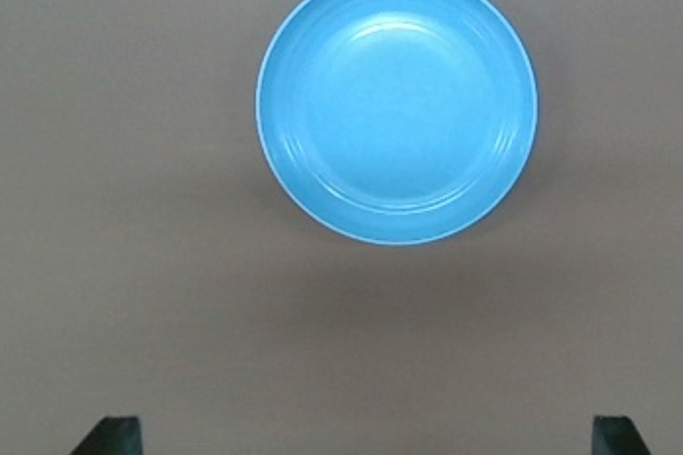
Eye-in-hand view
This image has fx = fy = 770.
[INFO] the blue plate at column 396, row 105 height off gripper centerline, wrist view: 56 mm up
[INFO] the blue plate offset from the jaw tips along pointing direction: 394 mm
